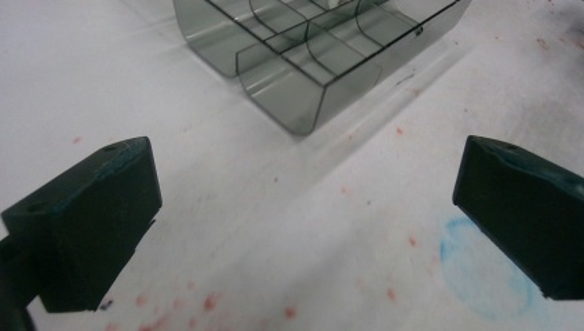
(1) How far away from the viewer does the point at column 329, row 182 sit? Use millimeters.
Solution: 159 mm.
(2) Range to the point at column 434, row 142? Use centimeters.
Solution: 18.6 cm.
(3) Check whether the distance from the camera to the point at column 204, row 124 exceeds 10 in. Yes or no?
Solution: No.
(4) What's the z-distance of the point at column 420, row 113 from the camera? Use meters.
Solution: 0.199 m.
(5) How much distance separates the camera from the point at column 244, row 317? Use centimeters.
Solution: 11.8 cm.
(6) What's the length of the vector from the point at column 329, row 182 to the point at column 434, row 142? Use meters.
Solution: 0.078 m.
